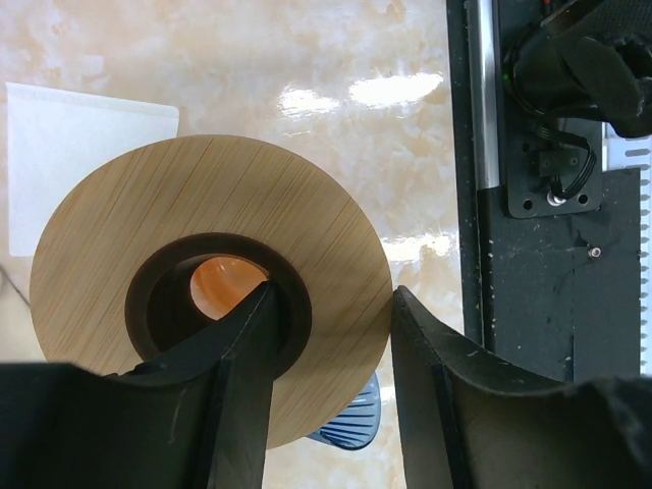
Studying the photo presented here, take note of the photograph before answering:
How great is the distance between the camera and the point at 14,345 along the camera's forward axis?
27.5 cm

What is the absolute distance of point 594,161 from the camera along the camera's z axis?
0.27 meters

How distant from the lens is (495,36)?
0.889 ft

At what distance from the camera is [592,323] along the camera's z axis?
11.85 inches

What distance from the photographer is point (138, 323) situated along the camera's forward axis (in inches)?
5.00

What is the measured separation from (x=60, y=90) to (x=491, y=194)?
308 mm

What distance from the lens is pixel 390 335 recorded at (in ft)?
0.47

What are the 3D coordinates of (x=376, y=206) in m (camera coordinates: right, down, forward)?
(0.033, -0.028, 0.288)

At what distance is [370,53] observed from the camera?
27.3 centimetres

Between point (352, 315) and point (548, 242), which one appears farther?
point (548, 242)

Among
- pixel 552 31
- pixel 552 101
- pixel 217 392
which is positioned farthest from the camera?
pixel 552 101

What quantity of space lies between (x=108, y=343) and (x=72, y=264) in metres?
0.03

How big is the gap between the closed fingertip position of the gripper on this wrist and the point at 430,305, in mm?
170

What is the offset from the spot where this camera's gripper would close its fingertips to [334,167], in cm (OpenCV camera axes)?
(0.2, -7.4, 13.3)

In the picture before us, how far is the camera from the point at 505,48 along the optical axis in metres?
0.27

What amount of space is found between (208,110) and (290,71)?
0.06 meters

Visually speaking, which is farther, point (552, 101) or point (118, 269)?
point (552, 101)

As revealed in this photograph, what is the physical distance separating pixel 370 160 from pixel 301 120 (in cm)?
5.6

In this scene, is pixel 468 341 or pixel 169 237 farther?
pixel 169 237

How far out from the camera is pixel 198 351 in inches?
3.34

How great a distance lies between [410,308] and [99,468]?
88 millimetres

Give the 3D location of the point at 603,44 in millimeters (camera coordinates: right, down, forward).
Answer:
(112, -82, 161)

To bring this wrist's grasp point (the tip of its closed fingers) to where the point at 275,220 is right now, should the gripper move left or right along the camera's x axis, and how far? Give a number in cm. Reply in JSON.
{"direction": "left", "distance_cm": 1.8}

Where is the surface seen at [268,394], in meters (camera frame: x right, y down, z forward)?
(-0.019, 0.046, 0.121)

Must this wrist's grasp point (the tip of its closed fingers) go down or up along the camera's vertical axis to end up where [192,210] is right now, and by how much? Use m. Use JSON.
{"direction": "up", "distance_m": 0.030}

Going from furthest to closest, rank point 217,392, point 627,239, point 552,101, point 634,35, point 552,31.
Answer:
1. point 627,239
2. point 552,101
3. point 552,31
4. point 634,35
5. point 217,392

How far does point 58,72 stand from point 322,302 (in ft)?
0.86
